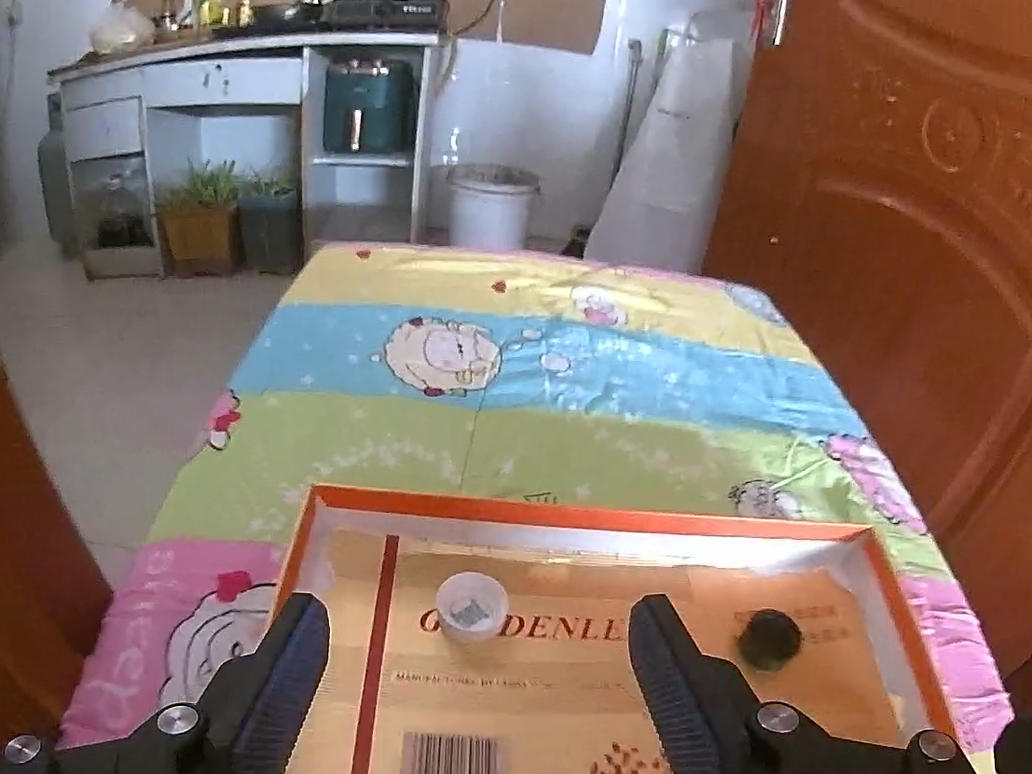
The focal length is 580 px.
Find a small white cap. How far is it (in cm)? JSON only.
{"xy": [468, 608], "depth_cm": 24.0}
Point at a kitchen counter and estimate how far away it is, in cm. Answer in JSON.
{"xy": [252, 67], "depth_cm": 118.8}
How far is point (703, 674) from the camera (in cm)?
8.6
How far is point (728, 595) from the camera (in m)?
0.267
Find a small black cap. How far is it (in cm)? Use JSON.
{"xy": [769, 638], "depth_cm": 23.6}
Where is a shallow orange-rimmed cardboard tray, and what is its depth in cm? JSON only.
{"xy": [587, 517], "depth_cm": 26.5}
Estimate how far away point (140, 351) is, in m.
1.304
